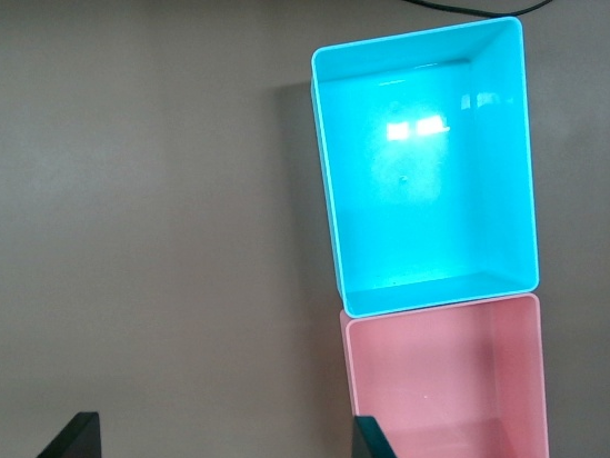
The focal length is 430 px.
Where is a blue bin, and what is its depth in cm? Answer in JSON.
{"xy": [422, 110], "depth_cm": 59.4}
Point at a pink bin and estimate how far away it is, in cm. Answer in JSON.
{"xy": [449, 377], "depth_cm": 64.3}
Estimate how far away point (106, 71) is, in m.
0.59
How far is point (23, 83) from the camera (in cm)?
59.4
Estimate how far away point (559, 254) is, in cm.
61.5
